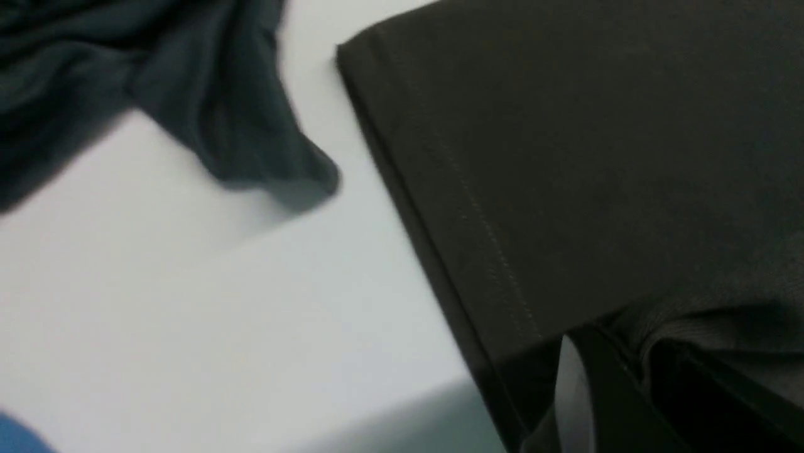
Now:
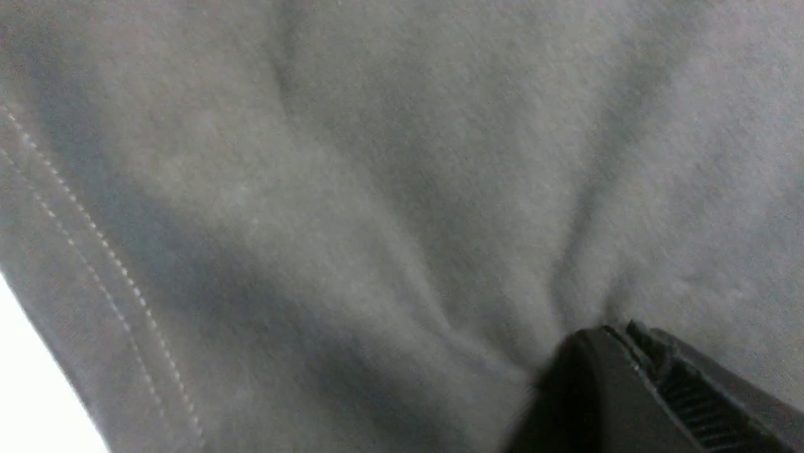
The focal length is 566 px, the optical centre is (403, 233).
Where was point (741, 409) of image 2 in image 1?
on the gripper
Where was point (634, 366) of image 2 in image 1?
on the gripper
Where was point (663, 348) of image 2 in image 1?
on the gripper
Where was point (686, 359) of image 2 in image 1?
on the gripper
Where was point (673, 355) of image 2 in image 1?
on the gripper
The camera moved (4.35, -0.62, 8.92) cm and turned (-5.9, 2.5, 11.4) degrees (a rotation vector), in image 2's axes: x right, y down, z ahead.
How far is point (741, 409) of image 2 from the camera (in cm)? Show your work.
Match in image 1: it moves with the camera, so can't triangulate
Estimated depth ≈ 9.0 cm
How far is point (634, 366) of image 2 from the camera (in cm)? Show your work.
Match in image 1: it moves with the camera, so can't triangulate
Estimated depth ≈ 10.0 cm
